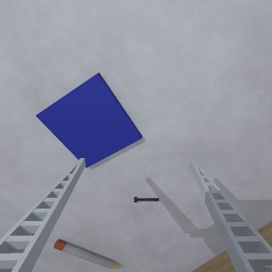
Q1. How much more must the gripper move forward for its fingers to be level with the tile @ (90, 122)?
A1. ~5.8 centimeters

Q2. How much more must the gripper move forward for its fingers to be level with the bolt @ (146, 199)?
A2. ~6.6 centimeters

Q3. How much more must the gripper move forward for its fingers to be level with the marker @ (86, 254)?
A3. ~6.6 centimeters

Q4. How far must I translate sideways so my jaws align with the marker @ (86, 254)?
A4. left 10.0 centimeters

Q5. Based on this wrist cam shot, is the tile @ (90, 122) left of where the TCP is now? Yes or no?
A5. yes

